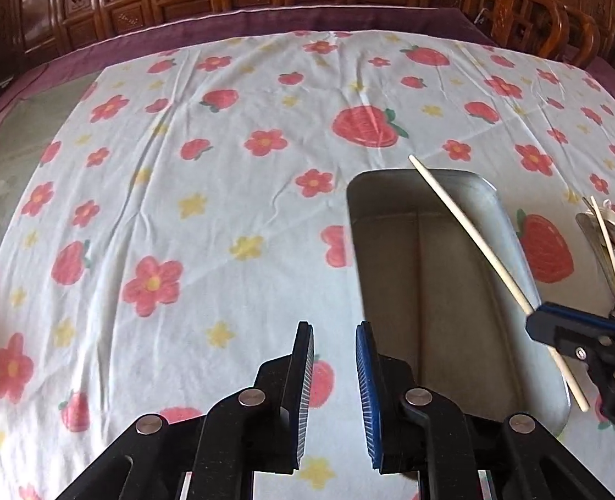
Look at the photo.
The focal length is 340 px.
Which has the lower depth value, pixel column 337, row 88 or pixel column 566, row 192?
pixel column 566, row 192
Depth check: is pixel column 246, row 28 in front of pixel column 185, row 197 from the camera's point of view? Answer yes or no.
No
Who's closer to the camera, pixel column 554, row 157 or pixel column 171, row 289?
pixel column 171, row 289
